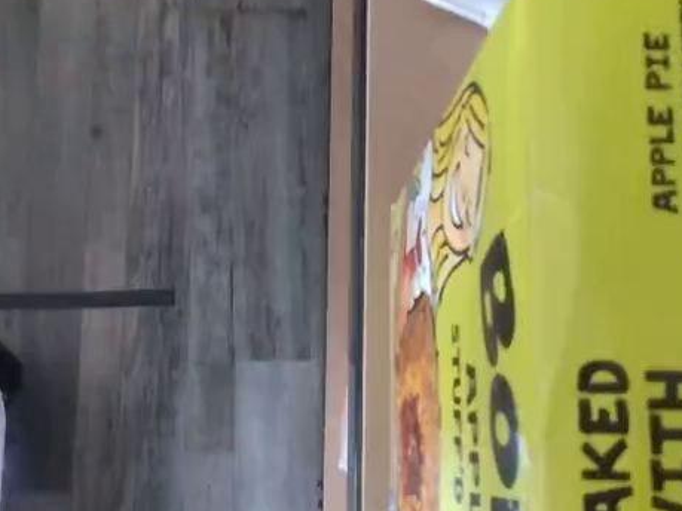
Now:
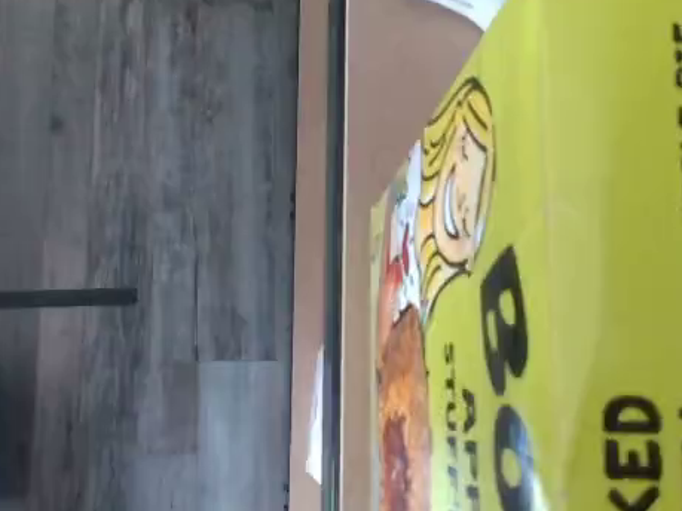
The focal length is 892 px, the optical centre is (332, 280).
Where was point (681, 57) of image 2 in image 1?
[651, 62]
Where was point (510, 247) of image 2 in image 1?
[501, 232]
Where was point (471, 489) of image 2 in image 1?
[473, 455]
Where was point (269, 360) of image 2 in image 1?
[303, 358]
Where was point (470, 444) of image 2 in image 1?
[471, 415]
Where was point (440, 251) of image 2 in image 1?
[448, 241]
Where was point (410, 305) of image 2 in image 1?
[423, 292]
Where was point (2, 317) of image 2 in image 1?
[45, 317]
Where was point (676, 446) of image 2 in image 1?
[642, 404]
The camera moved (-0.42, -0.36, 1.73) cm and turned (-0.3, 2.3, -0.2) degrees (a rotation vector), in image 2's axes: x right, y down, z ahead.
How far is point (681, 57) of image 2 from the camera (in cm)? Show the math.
In image 1: (651, 62)
Lens distortion: small
Without the rotation = (651, 62) rotated by (0.3, -2.3, 0.2) degrees = (612, 61)
Shift in x = 612 - 681 = -69 px
Pixels from centre = 612 - 332 = 280 px
Depth = (focal length * move right - pixels from centre * move ahead) / shift = (892 * (-0.42) - 280 * 1.73) / (-69) = (-374.64 - 484.4) / (-69) = -859.04 / (-69) = 12.4 cm
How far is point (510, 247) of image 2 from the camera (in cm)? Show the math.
In image 1: (501, 232)
Lens distortion: small
Without the rotation = (501, 232) rotated by (0.3, -2.3, 0.2) degrees = (464, 228)
Shift in x = 464 - 510 = -46 px
Pixels from centre = 464 - 332 = 132 px
Depth = (focal length * move right - pixels from centre * move ahead) / shift = (892 * (-0.42) - 132 * 1.73) / (-46) = (-374.64 - 228.36) / (-46) = -603 / (-46) = 13.1 cm
